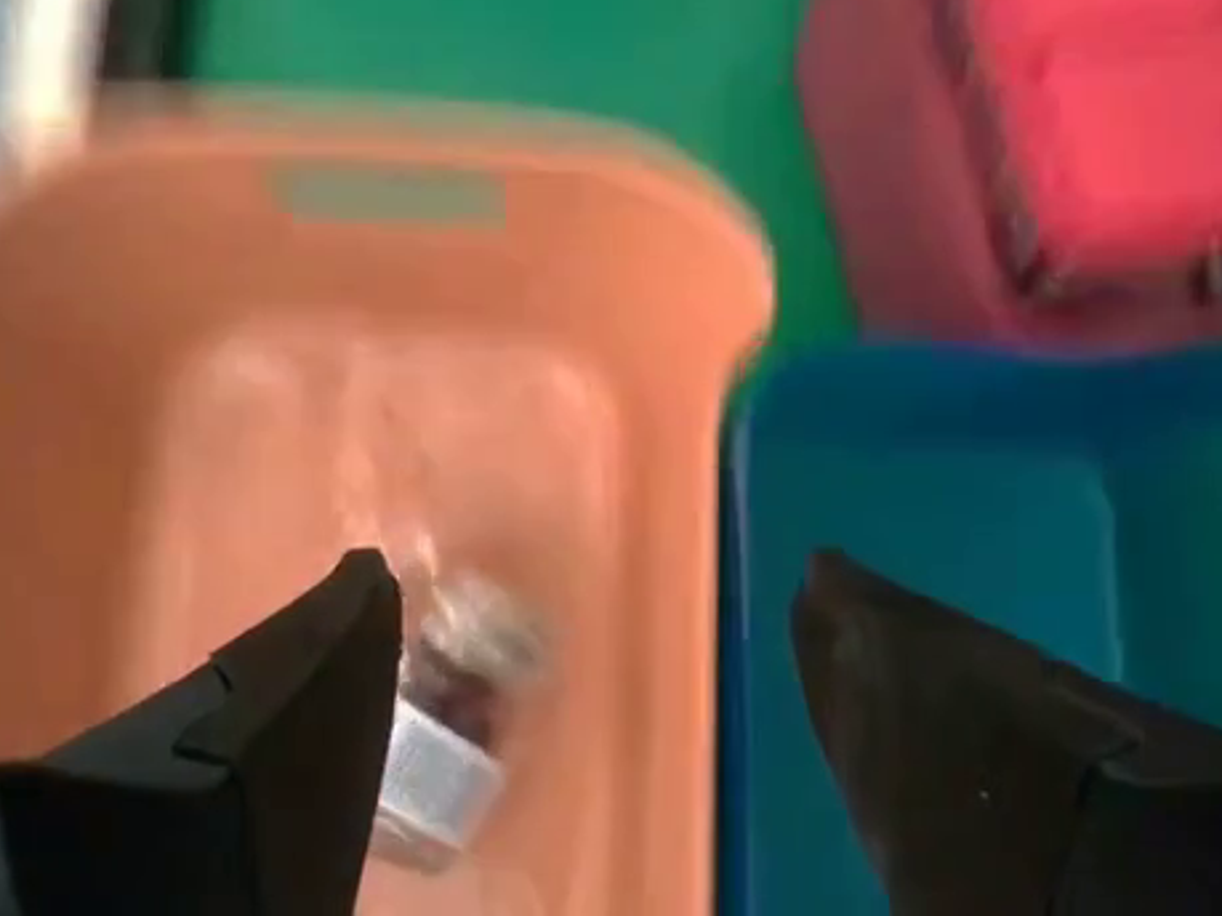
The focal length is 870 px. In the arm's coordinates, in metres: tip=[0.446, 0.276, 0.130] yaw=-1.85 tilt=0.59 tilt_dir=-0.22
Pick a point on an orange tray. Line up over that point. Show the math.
Orange tray: at (307, 331)
Where the gripper would land: (573, 631)
Offset right in the image ~ -0.070 m
Offset up in the image ~ 0.078 m
Image right, in the arm's axes = (cos(yaw), sin(yaw)) = (cos(-1.85), sin(-1.85)) = (-0.276, -0.961)
Image up, in the arm's axes = (-sin(yaw), cos(yaw)) = (0.961, -0.276)
Move = offset right * image right + offset up * image up = -0.070 * (-0.276, -0.961) + 0.078 * (0.961, -0.276) = (0.094, 0.046) m
Target = tip + move = (0.446, 0.276) + (0.094, 0.046) = (0.540, 0.322) m
Length of the move = sqrt(0.094**2 + 0.046**2) = 0.105 m
Lined up before the move (within 0.02 m)? 0.105 >= 0.02, so no
